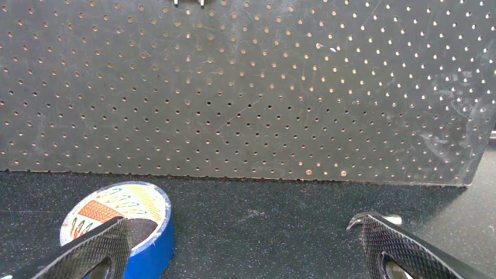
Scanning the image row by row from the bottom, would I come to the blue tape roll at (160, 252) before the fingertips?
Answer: yes
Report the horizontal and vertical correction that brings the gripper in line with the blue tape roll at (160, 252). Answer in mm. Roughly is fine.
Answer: left 77mm, then down 114mm
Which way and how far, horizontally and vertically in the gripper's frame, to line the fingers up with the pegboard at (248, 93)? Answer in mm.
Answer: left 2mm, then down 22mm
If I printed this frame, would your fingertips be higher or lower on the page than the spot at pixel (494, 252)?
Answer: higher
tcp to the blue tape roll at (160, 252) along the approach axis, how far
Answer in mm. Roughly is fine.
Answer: roughly 73mm
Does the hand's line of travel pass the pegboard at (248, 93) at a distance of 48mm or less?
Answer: yes
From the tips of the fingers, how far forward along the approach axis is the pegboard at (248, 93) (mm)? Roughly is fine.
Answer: roughly 231mm
